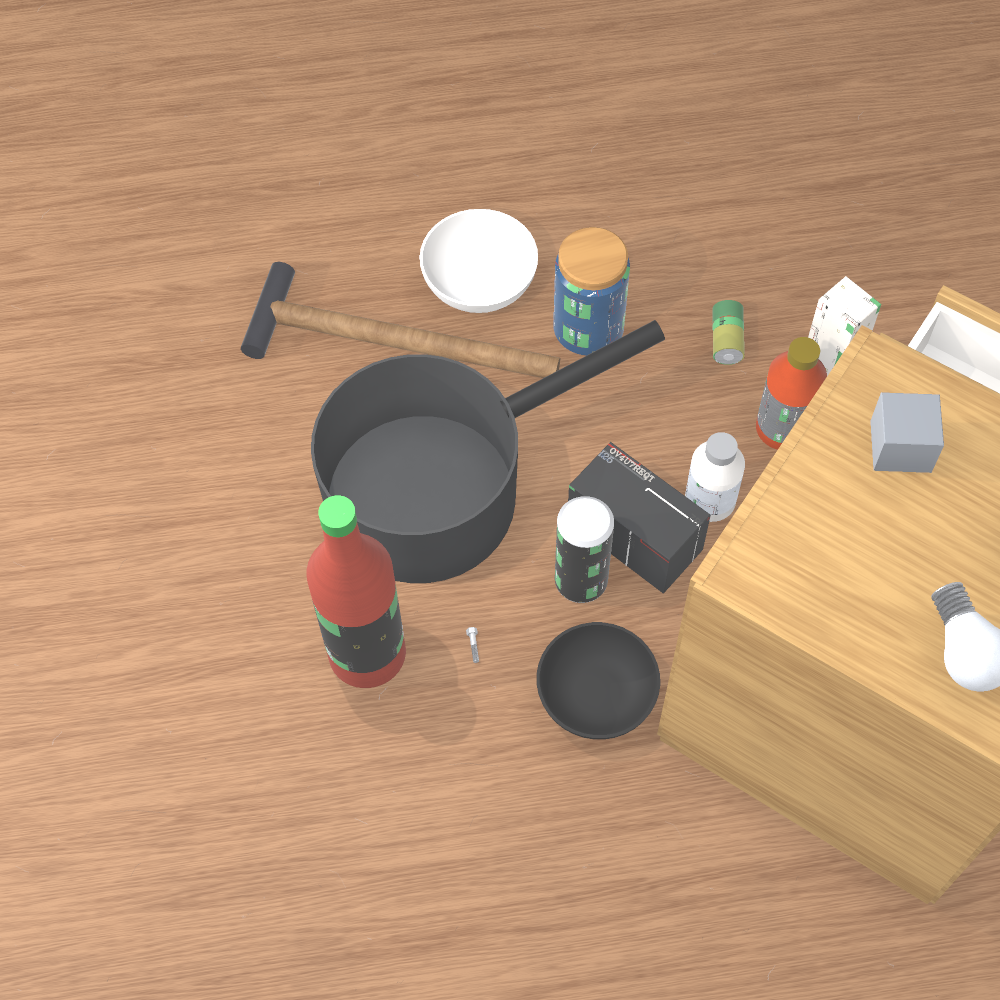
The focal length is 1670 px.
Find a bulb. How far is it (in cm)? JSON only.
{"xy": [968, 640], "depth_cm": 119.7}
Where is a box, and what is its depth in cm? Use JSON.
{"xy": [644, 516], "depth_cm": 160.3}
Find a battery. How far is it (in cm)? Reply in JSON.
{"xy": [728, 332], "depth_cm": 175.4}
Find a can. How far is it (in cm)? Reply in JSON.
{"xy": [583, 549], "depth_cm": 153.6}
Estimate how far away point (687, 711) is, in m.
1.482
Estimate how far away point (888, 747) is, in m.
1.292
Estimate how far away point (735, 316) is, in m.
1.764
